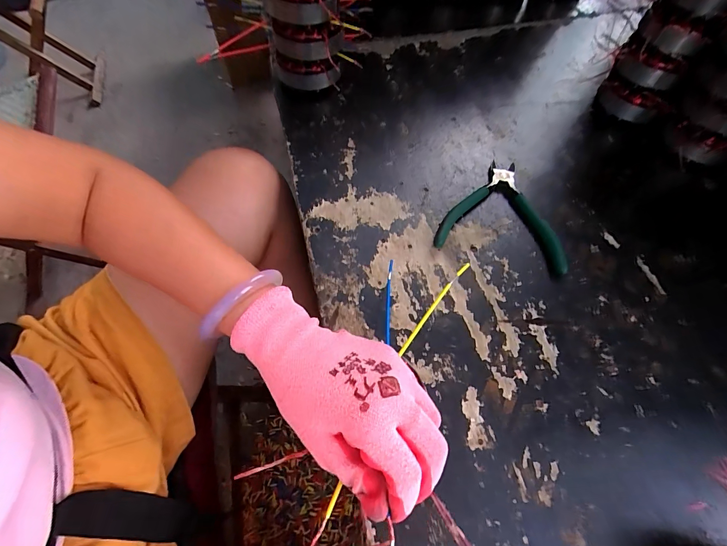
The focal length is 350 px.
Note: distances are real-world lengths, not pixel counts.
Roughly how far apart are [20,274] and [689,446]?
1.431 meters

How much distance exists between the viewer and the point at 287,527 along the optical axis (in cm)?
70.1

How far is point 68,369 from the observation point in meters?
0.326

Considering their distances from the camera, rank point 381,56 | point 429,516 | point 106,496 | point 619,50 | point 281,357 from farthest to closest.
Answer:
1. point 381,56
2. point 619,50
3. point 106,496
4. point 429,516
5. point 281,357

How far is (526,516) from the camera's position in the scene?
252 mm

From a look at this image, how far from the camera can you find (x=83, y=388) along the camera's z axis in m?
0.314

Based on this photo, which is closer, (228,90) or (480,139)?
(480,139)

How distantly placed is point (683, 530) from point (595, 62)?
1.633ft

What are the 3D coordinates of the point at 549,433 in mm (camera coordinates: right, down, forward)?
(148, 127, 281)

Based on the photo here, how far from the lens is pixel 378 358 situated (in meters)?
0.224

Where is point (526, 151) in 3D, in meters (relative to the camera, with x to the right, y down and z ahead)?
(0.203, -0.151, 0.438)

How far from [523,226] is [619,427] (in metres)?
0.203

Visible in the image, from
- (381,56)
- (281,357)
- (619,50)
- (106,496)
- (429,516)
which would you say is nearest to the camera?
(281,357)

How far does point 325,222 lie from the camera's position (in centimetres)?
37.3

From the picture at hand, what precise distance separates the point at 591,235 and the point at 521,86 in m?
0.262

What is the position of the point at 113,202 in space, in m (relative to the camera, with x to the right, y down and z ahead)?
(-0.179, -0.050, 0.253)

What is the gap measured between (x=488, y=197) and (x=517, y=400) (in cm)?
21.8

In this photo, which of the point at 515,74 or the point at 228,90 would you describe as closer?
the point at 515,74

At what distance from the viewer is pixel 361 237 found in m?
0.367

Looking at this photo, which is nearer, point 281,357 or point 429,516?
point 281,357

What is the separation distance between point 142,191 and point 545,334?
35.6cm

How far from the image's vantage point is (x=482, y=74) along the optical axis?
1.698 ft

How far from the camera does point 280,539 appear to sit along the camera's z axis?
27.18 inches
